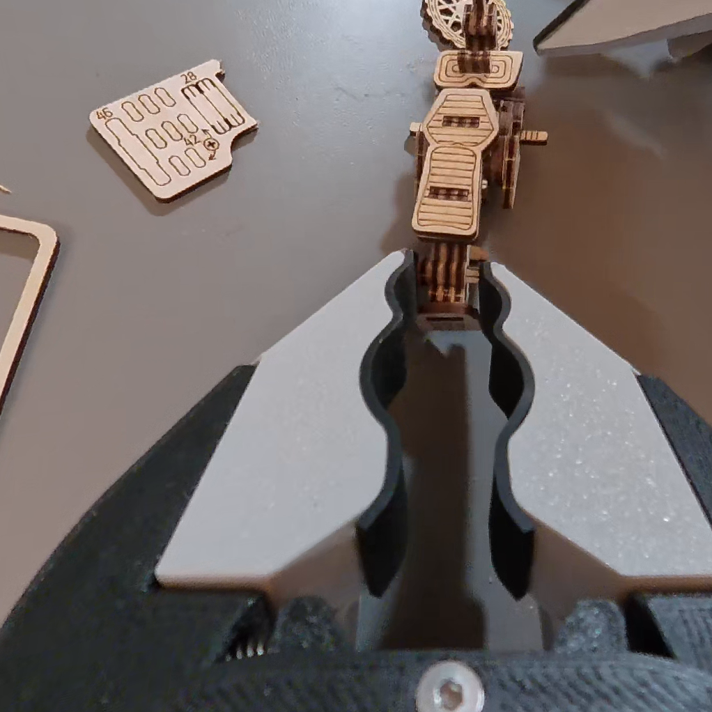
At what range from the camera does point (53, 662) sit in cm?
6.5

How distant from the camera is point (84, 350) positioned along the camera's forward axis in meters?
0.14

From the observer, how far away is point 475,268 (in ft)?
0.45

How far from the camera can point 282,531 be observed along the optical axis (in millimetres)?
73

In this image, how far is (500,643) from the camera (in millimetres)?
144

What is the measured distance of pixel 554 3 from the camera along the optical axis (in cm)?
19.7

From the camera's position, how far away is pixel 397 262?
0.409 feet

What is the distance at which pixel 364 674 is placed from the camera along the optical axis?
0.06 m
